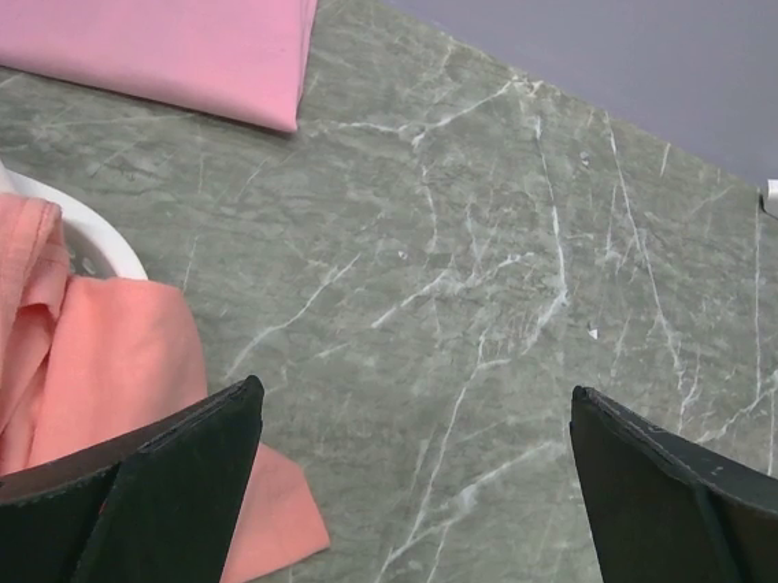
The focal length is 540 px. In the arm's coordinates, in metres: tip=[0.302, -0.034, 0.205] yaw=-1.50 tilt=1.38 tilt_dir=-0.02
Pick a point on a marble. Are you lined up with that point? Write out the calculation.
Marble: at (467, 245)
Going straight down, the gripper lands at: (288, 499)
Offset right in the picture ≈ 0.115 m
Offset up in the picture ≈ 0.209 m
Picture right, in the arm's axes = (cos(yaw), sin(yaw)) = (cos(-1.50), sin(-1.50)) = (0.071, -0.997)
Picture up, in the arm's axes = (-sin(yaw), cos(yaw)) = (0.997, 0.071)
Move = offset right × picture right + offset up × picture up = 0.115 × (0.071, -0.997) + 0.209 × (0.997, 0.071) = (0.217, -0.100) m
New position = tip + move = (0.302, -0.034) + (0.217, -0.100) = (0.519, -0.134) m
Distance to move = √(0.217² + (-0.100)²) = 0.239 m
Lined up (within 0.02 m)? 0.239 ≥ 0.02, so no
